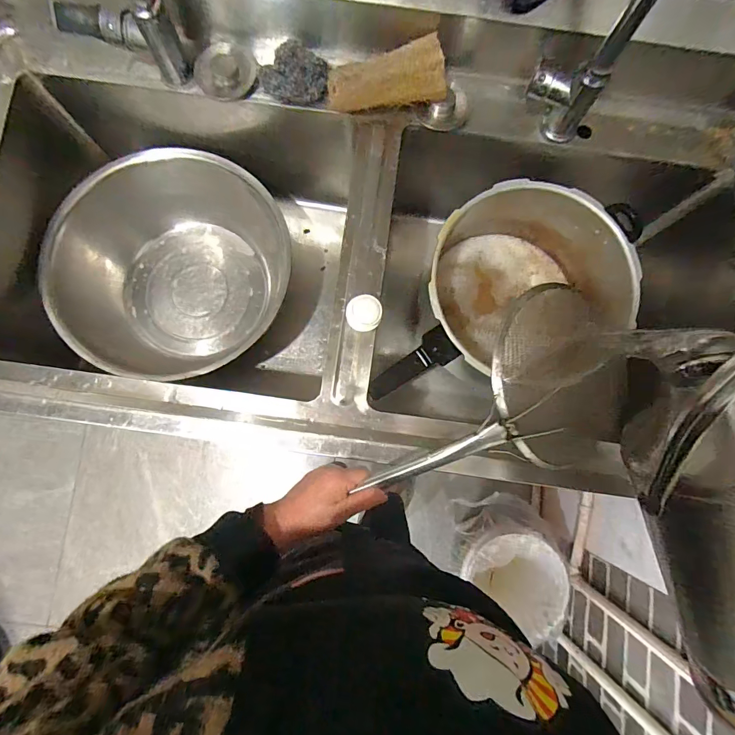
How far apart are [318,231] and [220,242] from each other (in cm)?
19.4

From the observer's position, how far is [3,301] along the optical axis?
1.989 ft

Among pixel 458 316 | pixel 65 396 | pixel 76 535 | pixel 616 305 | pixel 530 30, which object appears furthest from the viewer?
pixel 76 535

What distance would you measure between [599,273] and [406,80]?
42.1 cm

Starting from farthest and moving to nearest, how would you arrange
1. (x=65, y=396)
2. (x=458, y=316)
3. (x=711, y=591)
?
(x=458, y=316), (x=65, y=396), (x=711, y=591)

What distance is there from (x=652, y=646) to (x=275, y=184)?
1.17 meters

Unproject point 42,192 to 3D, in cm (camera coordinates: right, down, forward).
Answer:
(-50.9, -27.3, 61.9)

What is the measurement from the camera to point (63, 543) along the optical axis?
3.912ft

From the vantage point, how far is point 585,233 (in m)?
0.66

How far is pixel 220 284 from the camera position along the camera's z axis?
77.6 cm

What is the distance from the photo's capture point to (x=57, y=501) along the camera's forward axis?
1.24m

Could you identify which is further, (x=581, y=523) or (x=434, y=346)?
(x=581, y=523)

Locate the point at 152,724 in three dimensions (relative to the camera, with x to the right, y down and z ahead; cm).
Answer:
(-9.8, 16.2, 17.4)

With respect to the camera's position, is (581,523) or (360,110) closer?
(360,110)

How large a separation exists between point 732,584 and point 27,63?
100.2 cm

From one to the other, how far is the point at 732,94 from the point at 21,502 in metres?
1.94

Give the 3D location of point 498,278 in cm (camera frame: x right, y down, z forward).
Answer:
(24.8, -16.9, 76.6)

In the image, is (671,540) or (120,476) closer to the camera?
(671,540)

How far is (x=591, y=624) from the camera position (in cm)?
93.6

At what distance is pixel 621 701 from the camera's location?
813 mm

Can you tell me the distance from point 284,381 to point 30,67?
0.58 meters

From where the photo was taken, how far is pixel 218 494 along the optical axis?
1.23 meters

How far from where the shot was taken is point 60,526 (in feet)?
4.01
